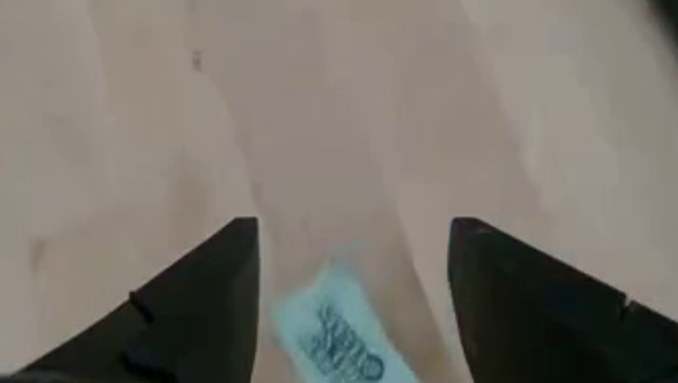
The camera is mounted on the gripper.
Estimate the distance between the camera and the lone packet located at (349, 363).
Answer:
220 millimetres
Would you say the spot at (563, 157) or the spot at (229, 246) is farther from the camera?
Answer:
the spot at (563, 157)
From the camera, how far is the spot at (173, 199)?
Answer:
244 millimetres
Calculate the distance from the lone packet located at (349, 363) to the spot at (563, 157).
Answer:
100 millimetres
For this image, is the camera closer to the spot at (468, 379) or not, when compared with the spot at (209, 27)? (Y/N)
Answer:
Y
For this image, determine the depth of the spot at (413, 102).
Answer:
240 millimetres
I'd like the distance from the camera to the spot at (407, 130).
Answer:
238 millimetres
